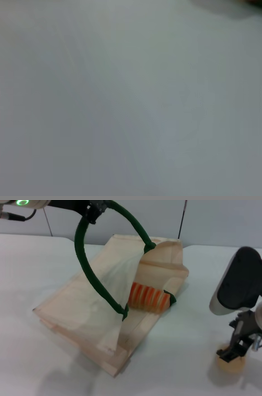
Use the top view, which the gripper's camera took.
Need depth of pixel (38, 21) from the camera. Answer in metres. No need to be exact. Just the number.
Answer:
0.26
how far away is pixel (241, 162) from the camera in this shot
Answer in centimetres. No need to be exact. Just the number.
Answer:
28
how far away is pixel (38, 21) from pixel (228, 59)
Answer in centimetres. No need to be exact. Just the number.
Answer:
10
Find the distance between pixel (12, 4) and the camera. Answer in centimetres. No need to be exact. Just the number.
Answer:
26
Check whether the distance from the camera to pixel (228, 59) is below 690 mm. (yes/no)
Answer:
Yes
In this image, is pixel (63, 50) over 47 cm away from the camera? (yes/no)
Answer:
No
